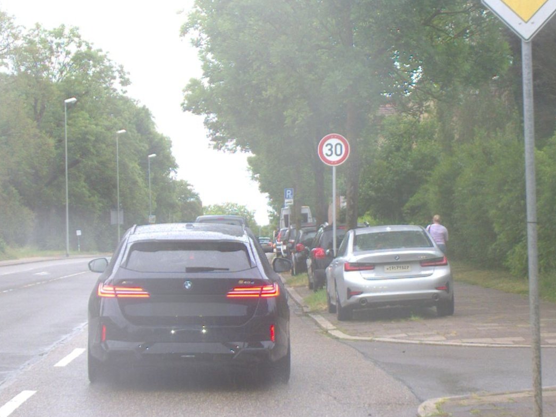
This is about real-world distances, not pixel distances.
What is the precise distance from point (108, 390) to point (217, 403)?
95cm

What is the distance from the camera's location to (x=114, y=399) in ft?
51.0

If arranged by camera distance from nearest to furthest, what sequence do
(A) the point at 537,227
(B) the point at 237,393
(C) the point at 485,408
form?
(C) the point at 485,408 → (B) the point at 237,393 → (A) the point at 537,227

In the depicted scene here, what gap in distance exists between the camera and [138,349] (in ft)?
52.2

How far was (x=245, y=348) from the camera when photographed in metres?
15.9

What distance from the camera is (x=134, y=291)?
15.9 meters

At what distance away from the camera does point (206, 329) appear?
15.9m

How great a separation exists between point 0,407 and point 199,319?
92.4 inches

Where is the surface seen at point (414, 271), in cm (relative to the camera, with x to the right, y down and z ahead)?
(207, 95, 2789)

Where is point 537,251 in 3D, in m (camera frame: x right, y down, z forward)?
(5.43, 0.90, 38.75)

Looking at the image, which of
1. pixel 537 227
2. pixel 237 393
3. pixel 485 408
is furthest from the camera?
pixel 537 227

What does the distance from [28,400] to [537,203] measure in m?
25.6

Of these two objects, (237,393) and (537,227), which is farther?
(537,227)

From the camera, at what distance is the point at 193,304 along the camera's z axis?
15902 millimetres

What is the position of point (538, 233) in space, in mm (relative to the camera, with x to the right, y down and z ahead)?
(5680, 554, 40341)

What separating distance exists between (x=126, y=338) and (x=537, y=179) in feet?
80.8

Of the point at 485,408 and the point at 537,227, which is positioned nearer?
the point at 485,408

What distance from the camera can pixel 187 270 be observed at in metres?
16.0

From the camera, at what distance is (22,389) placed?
1581cm

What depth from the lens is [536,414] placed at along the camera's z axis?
503 inches

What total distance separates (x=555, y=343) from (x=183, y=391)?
7778mm

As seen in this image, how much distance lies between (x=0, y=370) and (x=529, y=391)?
5603 millimetres
